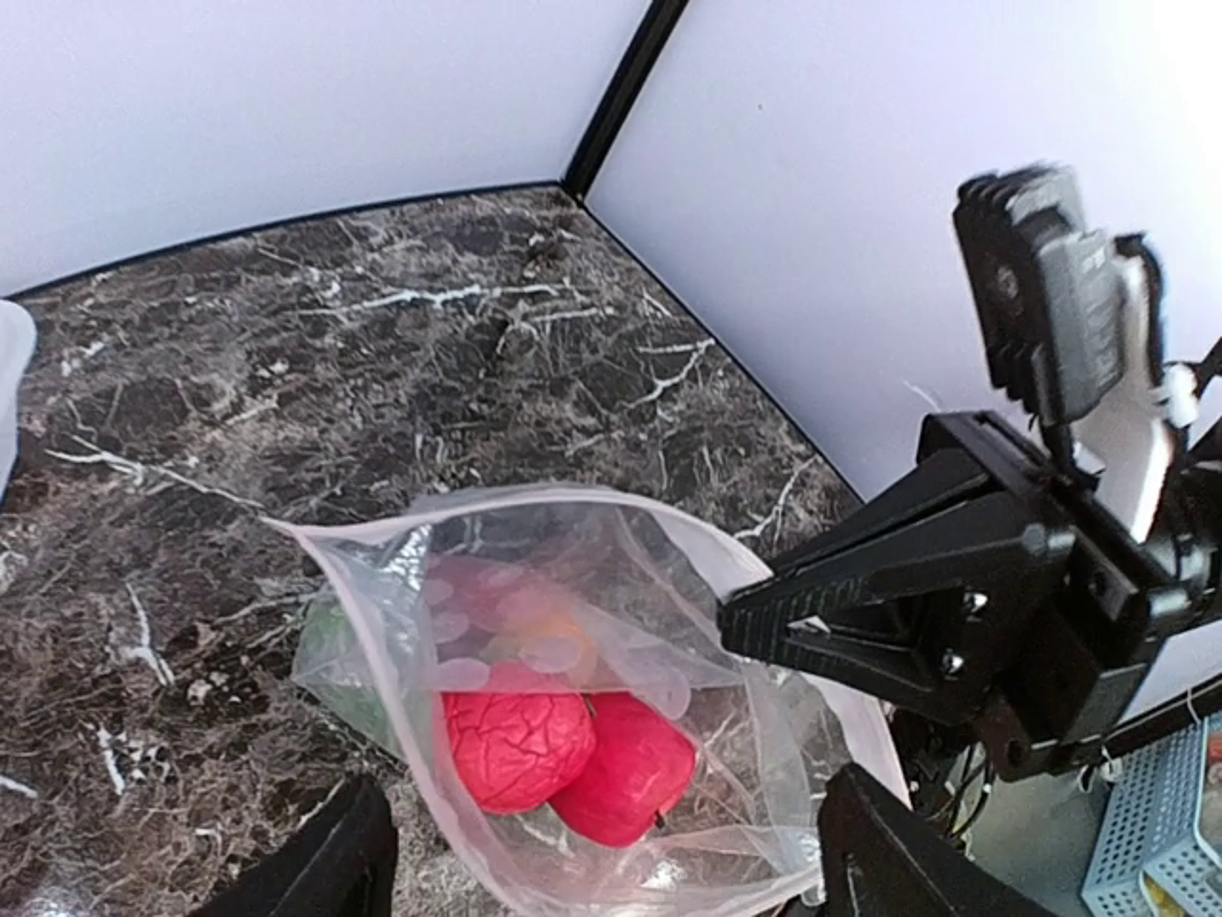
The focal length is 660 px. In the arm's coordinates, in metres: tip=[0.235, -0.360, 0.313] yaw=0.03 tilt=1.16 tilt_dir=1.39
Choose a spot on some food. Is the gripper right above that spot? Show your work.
Food: at (520, 740)
Going straight down, the gripper lands at: (384, 876)
Error right in the image ≈ 0.030 m
Error up in the image ≈ 0.051 m
Image right, in the arm's axes = (cos(yaw), sin(yaw)) = (cos(0.03), sin(0.03)) = (1.000, 0.030)
Image up, in the arm's axes = (-sin(yaw), cos(yaw)) = (-0.030, 1.000)
Move = error right * image right + error up * image up = 0.030 * (1.000, 0.030) + 0.051 * (-0.030, 1.000) = (0.028, 0.052) m
New position = tip + move = (0.235, -0.360) + (0.028, 0.052) = (0.263, -0.308) m
Length of the move = sqrt(0.028^2 + 0.052^2) = 0.059 m
Lined up (within 0.02 m)? 0.059 >= 0.02, so no
